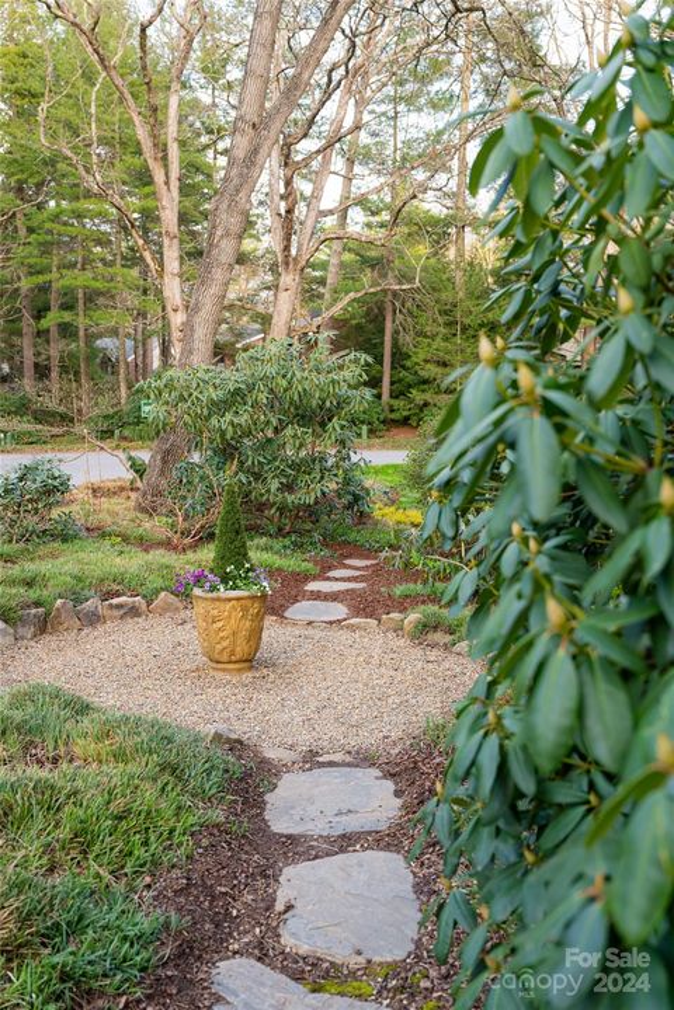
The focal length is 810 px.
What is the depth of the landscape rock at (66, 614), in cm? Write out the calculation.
Opposite edges: (46, 625), (81, 624)
Real size: about 23.5 cm
Size in pixels = sqrt((81 - 46)^2 + (625 - 624)^2) = 35 px
Distance = focal length * real size / size in pixels = 810 * 23.5 / 35 = 543.9 cm
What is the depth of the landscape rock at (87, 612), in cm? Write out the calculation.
Opposite edges: (91, 598), (91, 626)
Real size: about 19.9 cm
Size in pixels = 626 - 598 = 28 px
Distance = focal length * real size / size in pixels = 810 * 19.9 / 28 = 575.7 cm
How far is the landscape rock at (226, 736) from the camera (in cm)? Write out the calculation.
Opposite edges: (205, 731), (242, 742)
Real size: about 15.8 cm
Size in pixels = sqrt((242 - 205)^2 + (742 - 731)^2) = 39 px
Distance = focal length * real size / size in pixels = 810 * 15.8 / 39 = 328.2 cm
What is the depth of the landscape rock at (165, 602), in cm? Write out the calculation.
Opposite edges: (147, 607), (184, 607)
Real size: about 26.8 cm
Size in pixels = 184 - 147 = 37 px
Distance = focal length * real size / size in pixels = 810 * 26.8 / 37 = 586.7 cm
